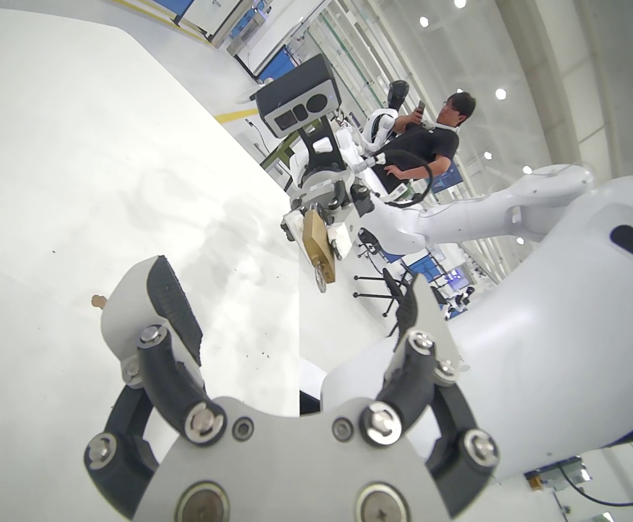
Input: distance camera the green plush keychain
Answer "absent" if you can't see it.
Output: absent
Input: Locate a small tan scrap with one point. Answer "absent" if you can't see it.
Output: (x=97, y=300)
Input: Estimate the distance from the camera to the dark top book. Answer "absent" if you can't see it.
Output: absent
